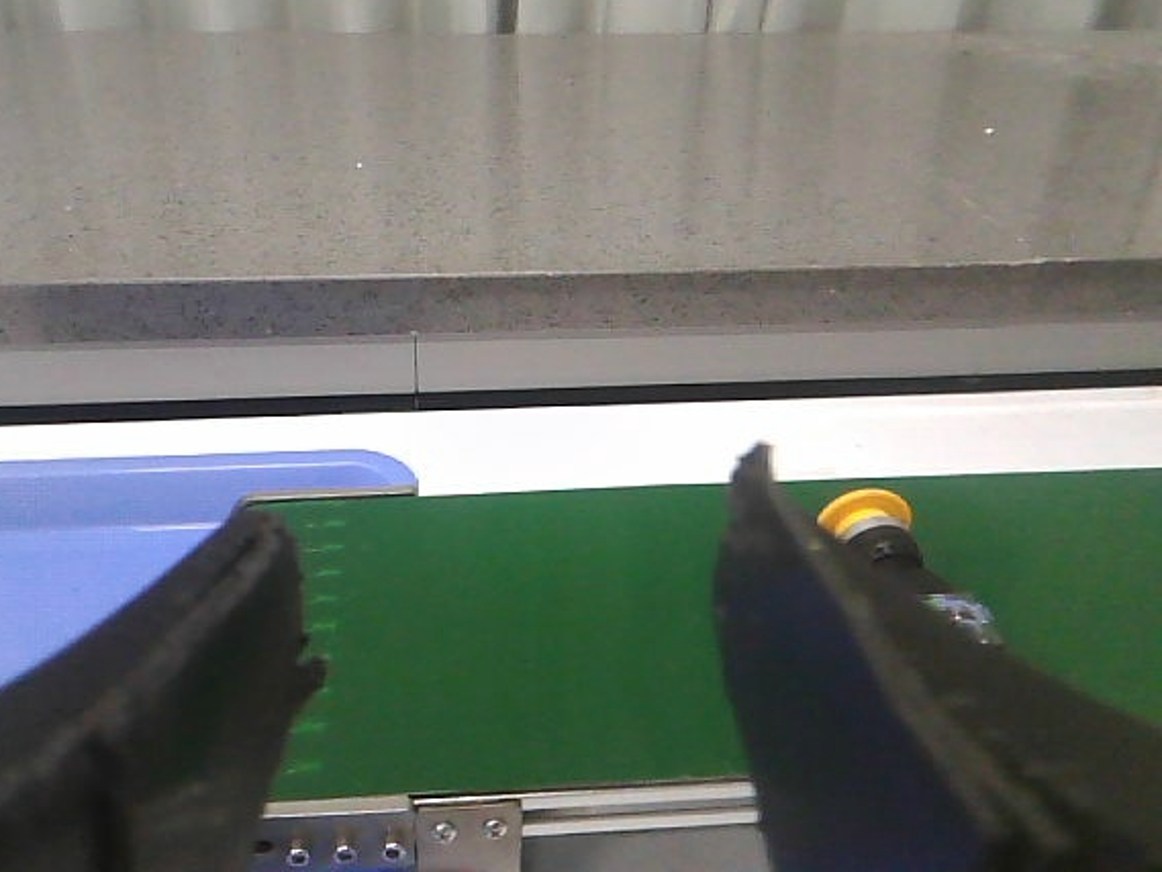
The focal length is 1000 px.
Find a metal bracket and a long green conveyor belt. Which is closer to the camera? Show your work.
Metal bracket: at (464, 836), depth ~ 32.7 cm
Long green conveyor belt: at (519, 642), depth ~ 37.1 cm
Comparison: 32.7 < 37.1
Closer: metal bracket
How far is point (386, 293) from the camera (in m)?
0.58
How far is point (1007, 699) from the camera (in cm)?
7.0
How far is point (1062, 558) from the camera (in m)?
0.40
